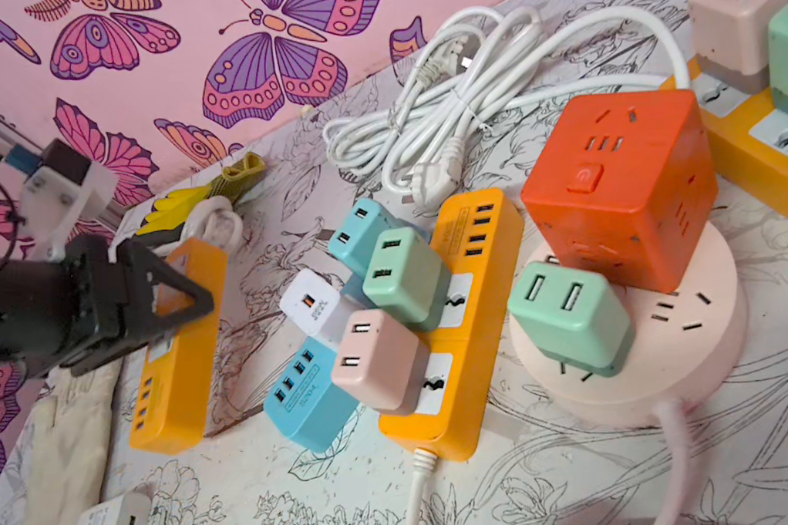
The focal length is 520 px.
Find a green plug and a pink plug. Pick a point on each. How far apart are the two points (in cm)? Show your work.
Green plug: pixel (567, 307), depth ≈ 21.3 cm
Pink plug: pixel (382, 351), depth ≈ 26.9 cm
Offset across the image ≈ 8.4 cm
Depth offset = 26.9 − 21.3 = 5.6 cm
Straight-line distance = √(offset across the image² + depth offset²) = √(8.4² + 5.6²) = 10.1 cm
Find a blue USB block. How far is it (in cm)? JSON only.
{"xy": [310, 409], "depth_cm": 33.6}
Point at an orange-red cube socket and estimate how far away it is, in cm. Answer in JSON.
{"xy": [623, 184], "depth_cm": 20.8}
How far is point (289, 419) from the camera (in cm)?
34.2
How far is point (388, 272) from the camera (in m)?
0.287
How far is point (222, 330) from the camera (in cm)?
50.3
